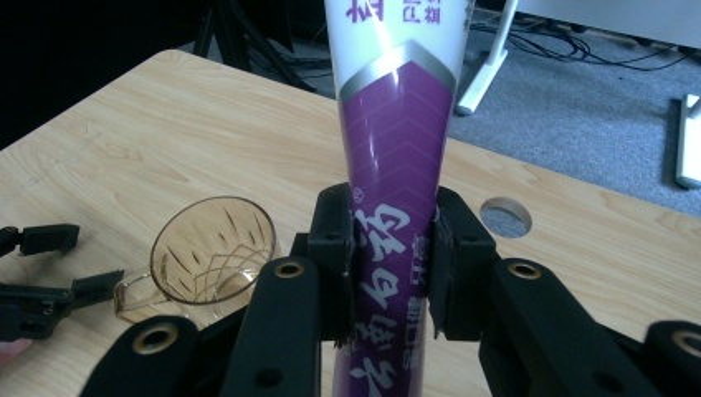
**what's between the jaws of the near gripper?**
A purple and white toothpaste tube

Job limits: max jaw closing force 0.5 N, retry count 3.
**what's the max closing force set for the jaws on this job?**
The max jaw closing force is 0.5 N.

**How much distance lies between the cup at (209, 248) and the tube at (394, 166), point to point? Use centimeters.**
23.2 cm

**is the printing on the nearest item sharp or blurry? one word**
Blurry

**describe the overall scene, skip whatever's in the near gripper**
A light wood-grain table with a clear amber mug on the left and a round hole in the tabletop on the right. Another black gripper reaches in from the left edge near the mug's handle. Behind the table there's grey-blue carpet with loose black cables and white furniture legs.

